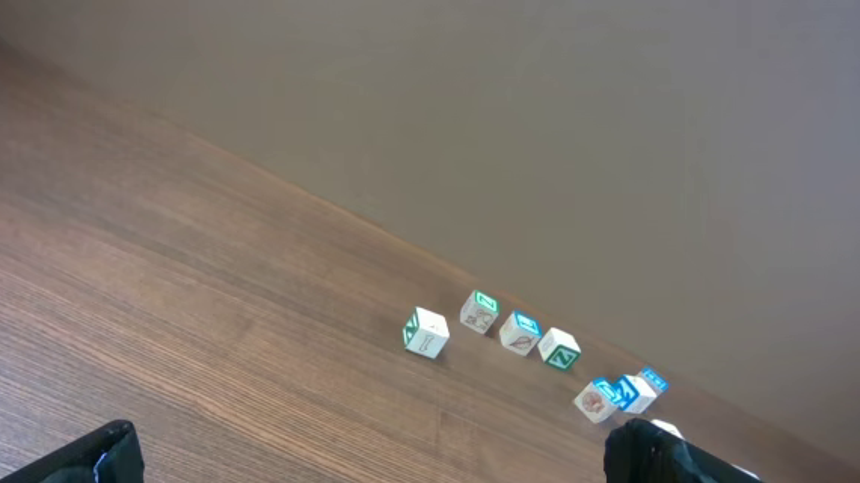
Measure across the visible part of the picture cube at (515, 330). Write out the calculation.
Actual size ~ 3.7 cm
Edges: (504, 323), (534, 343)
Apparent size = sqrt((534 - 504)**2 + (343 - 323)**2) = 36 px
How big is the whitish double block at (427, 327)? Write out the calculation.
Actual size ~ 3.9 cm
Edges: (418, 353), (433, 313)
Apparent size = sqrt((433 - 418)**2 + (353 - 313)**2) = 43 px
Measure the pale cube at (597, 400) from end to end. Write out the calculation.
Actual size ~ 3.8 cm
Edges: (585, 414), (612, 386)
Apparent size = sqrt((612 - 585)**2 + (414 - 386)**2) = 39 px
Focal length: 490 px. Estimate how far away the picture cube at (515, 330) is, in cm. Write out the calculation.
Distance = focal length * actual size / apparent size = 490 * 3.7 / 36 = 50.4 cm
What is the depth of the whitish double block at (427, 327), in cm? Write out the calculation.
Distance = focal length * actual size / apparent size = 490 * 3.9 / 43 = 44.4 cm
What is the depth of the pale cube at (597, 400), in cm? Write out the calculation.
Distance = focal length * actual size / apparent size = 490 * 3.8 / 39 = 47.7 cm
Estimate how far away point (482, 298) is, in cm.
52.2
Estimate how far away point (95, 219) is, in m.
0.386
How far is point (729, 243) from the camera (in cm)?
58.4
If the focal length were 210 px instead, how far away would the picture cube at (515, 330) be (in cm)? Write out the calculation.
Distance = focal length * actual size / apparent size = 210 * 3.7 / 36 = 21.6 cm
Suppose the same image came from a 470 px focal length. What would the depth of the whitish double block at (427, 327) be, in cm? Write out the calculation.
Distance = focal length * actual size / apparent size = 470 * 3.9 / 43 = 42.6 cm
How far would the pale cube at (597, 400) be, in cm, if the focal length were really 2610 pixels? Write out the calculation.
Distance = focal length * actual size / apparent size = 2610 * 3.8 / 39 = 254.3 cm
